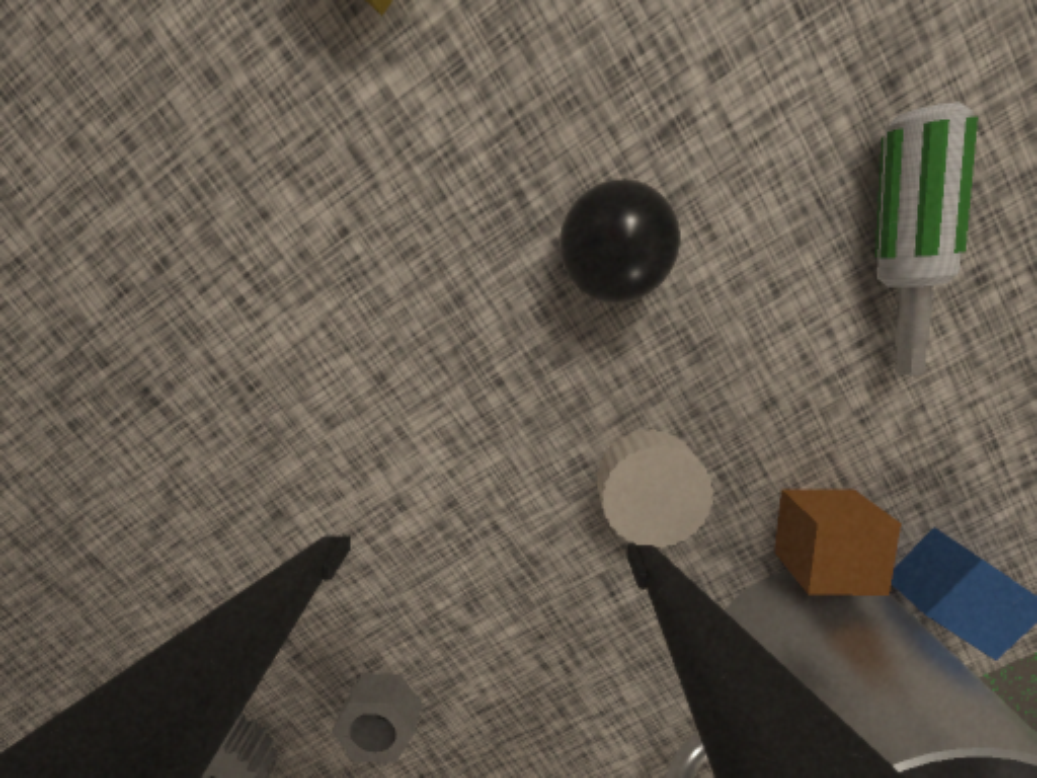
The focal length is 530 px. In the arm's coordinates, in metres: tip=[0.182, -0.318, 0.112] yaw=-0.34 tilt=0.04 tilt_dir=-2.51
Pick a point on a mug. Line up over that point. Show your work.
Mug: at (882, 683)
Where the gripper would land: (504, 456)
Gap right in the picture: about 0.123 m
Gap up in the picture: about -0.048 m
Picture right, in the arm's axes = (cos(yaw), sin(yaw)) = (cos(-0.34), sin(-0.34)) = (0.943, -0.333)
Picture up, in the arm's axes = (-sin(yaw), cos(yaw)) = (0.333, 0.943)
Move = gap right * picture right + gap up * picture up = 0.123 * (0.943, -0.333) + (-0.048) * (0.333, 0.943) = (0.100, -0.086) m
Goal = tip + move = (0.182, -0.318) + (0.100, -0.086) = (0.282, -0.404) m
Distance to move = sqrt(0.100^2 + (-0.086)^2) = 0.132 m
Lined up to begin with (within 0.02 m)? 0.132 >= 0.02, so no
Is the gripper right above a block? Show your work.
Block: at (837, 541)
Where the gripper would land: (504, 456)
Gap right in the picture: about 0.123 m
Gap up in the picture: about -0.017 m
Picture right, in the arm's axes = (cos(yaw), sin(yaw)) = (cos(-0.34), sin(-0.34)) = (0.943, -0.333)
Picture up, in the arm's axes = (-sin(yaw), cos(yaw)) = (0.333, 0.943)
Move = gap right * picture right + gap up * picture up = 0.123 * (0.943, -0.333) + (-0.017) * (0.333, 0.943) = (0.110, -0.057) m
Goal = tip + move = (0.182, -0.318) + (0.110, -0.057) = (0.292, -0.375) m
Distance to move = sqrt(0.110^2 + (-0.057)^2) = 0.124 m
Lined up (within 0.02 m)? 0.124 >= 0.02, so no
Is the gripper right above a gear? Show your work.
Gear: at (244, 752)
Where the gripper would land: (504, 456)
Gap right in the picture: about -0.117 m
Gap up in the picture: about -0.144 m
Picture right, in the arm's axes = (cos(yaw), sin(yaw)) = (cos(-0.34), sin(-0.34)) = (0.943, -0.333)
Picture up, in the arm's axes = (-sin(yaw), cos(yaw)) = (0.333, 0.943)
Move = gap right * picture right + gap up * picture up = -0.117 * (0.943, -0.333) + (-0.144) * (0.333, 0.943) = (-0.158, -0.097) m
Goal = tip + move = (0.182, -0.318) + (-0.158, -0.097) = (0.024, -0.415) m
Distance to move = sqrt((-0.158)^2 + (-0.097)^2) = 0.185 m
Lined up (within 0.02 m)? 0.185 >= 0.02, so no
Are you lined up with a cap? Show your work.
Cap: at (653, 489)
Where the gripper would land: (504, 456)
Gap right in the picture: about 0.057 m
Gap up in the picture: about -0.003 m
Picture right, in the arm's axes = (cos(yaw), sin(yaw)) = (cos(-0.34), sin(-0.34)) = (0.943, -0.333)
Picture up, in the arm's axes = (-sin(yaw), cos(yaw)) = (0.333, 0.943)
Move = gap right * picture right + gap up * picture up = 0.057 * (0.943, -0.333) + (-0.003) * (0.333, 0.943) = (0.053, -0.022) m
Goal = tip + move = (0.182, -0.318) + (0.053, -0.022) = (0.235, -0.340) m
Distance to move = sqrt(0.053^2 + (-0.022)^2) = 0.057 m
Lined up (within 0.02 m)? 0.057 >= 0.02, so no
